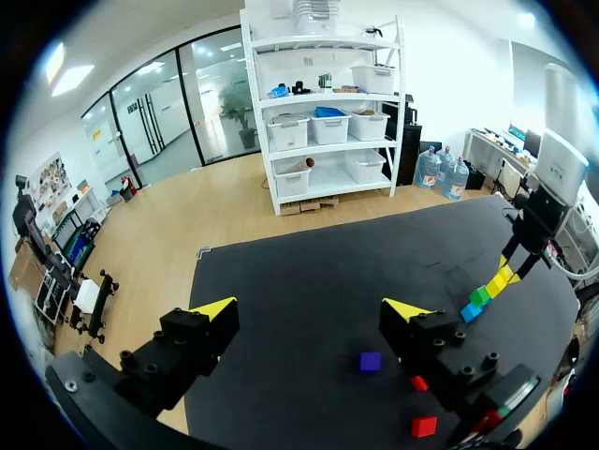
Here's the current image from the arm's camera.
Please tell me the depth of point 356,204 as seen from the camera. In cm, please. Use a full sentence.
Seen from the camera, point 356,204 lies at a depth of 174.7cm.
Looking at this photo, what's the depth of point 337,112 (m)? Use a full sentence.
Point 337,112 sits 1.392m from the camera.
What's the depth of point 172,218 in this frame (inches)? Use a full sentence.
The range from the camera to point 172,218 is 72.2in.
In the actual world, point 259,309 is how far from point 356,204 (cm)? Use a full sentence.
The estimated distance from point 356,204 to point 259,309 is 154.7cm.
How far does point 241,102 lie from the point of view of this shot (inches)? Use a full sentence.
The range from the camera to point 241,102 is 91.7in.
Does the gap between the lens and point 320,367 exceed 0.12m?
Yep.
